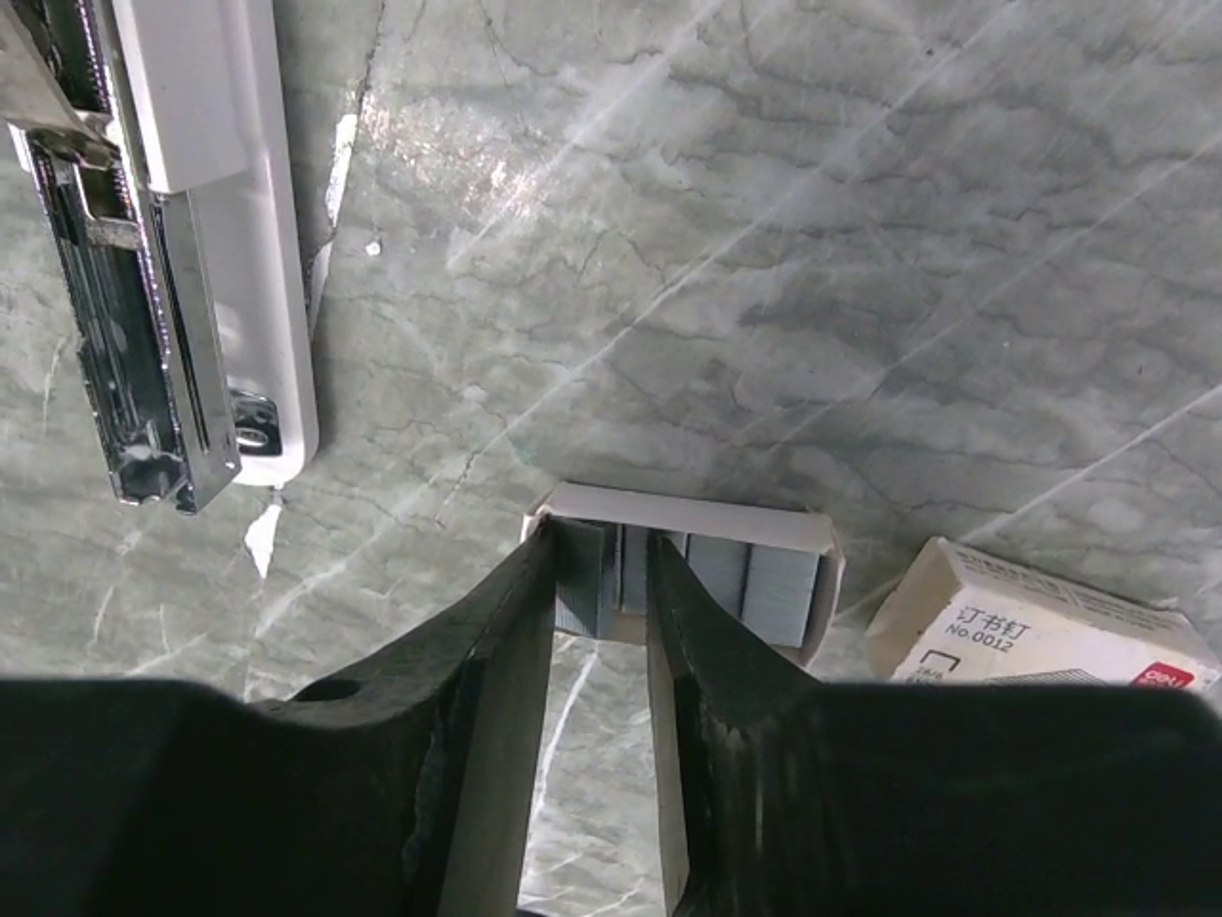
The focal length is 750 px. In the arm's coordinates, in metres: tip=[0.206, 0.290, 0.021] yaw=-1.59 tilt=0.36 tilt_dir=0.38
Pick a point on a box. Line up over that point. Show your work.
Box: pixel (969, 616)
Where the gripper would land: (597, 547)
Gap right in the image ≈ 0.070 m
Gap up in the image ≈ -0.004 m
Image right, in the arm's axes = (cos(yaw), sin(yaw)) = (cos(-1.59), sin(-1.59)) = (-0.019, -1.000)
Image up, in the arm's axes = (-sin(yaw), cos(yaw)) = (1.000, -0.019)
Move = gap right · image right + gap up · image up = 0.070 · (-0.019, -1.000) + (-0.004) · (1.000, -0.019) = (-0.005, -0.070) m
Target = tip + move = (0.206, 0.290) + (-0.005, -0.070) = (0.201, 0.220) m
Length of the move = √((-0.005)² + (-0.070)²) = 0.070 m
Lined up to begin with (within 0.02 m)? 0.070 ≥ 0.02, so no
